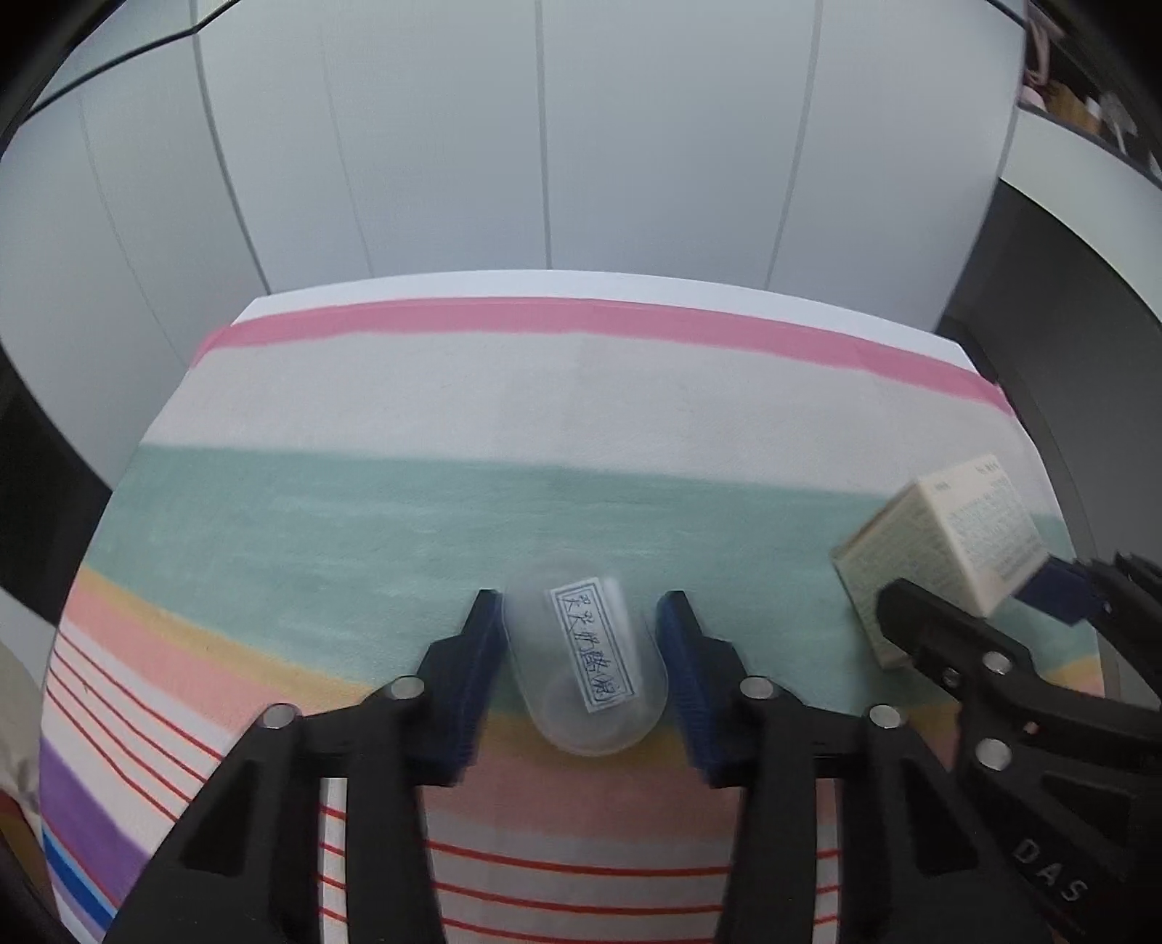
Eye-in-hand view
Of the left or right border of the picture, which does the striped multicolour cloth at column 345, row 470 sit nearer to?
left

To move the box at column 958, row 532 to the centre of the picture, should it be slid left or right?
left

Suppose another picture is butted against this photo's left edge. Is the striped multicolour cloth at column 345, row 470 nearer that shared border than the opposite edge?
yes

